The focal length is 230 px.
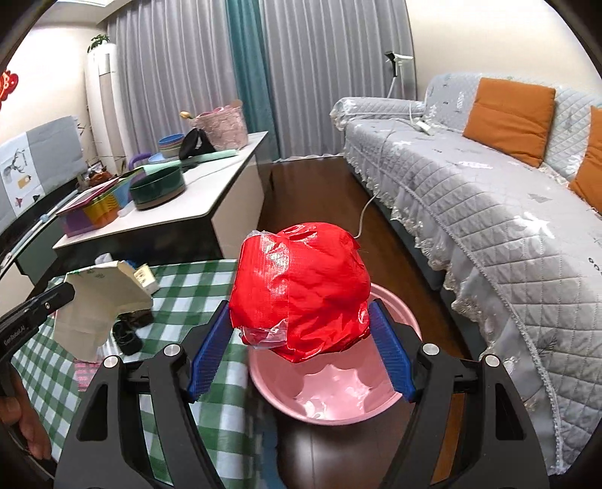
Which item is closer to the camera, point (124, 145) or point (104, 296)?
point (104, 296)

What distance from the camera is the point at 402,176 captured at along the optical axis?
709 mm

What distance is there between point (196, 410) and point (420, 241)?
2.228ft

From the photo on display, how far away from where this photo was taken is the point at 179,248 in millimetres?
404

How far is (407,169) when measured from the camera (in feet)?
2.17

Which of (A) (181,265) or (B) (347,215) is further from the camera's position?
(B) (347,215)

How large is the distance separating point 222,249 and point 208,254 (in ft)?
0.10

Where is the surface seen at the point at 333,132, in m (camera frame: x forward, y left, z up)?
(2.025, -0.316, 1.104)

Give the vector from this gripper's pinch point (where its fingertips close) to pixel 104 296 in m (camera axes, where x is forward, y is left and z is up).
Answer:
(0.045, 0.209, -0.016)

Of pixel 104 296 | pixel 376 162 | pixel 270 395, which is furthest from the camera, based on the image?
pixel 376 162

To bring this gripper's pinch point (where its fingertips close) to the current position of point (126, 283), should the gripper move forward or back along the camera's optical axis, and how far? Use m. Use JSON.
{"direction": "forward", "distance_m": 0.036}

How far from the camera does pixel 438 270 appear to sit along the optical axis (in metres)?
0.56

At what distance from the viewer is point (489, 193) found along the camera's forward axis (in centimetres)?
33.6

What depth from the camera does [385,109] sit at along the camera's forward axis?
1379mm

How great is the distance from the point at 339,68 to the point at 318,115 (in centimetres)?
52.6

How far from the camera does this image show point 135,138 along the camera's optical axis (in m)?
1.76

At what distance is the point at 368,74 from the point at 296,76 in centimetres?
67.7

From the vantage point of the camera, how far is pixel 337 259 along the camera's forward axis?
115 mm

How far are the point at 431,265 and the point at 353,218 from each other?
0.59m

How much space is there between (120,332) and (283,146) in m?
2.16

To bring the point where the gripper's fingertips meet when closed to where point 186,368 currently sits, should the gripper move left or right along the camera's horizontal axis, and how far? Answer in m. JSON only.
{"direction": "left", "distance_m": 0.042}

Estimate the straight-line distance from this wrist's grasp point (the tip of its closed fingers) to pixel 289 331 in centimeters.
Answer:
3.0

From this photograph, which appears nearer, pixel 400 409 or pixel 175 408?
pixel 175 408

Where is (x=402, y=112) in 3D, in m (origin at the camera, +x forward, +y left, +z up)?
(1.375, -0.749, 0.993)

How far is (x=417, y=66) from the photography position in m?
1.46

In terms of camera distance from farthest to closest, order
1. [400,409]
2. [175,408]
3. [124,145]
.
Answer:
[124,145] > [400,409] > [175,408]

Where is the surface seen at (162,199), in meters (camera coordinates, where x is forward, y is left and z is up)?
(0.440, 0.307, 0.105)
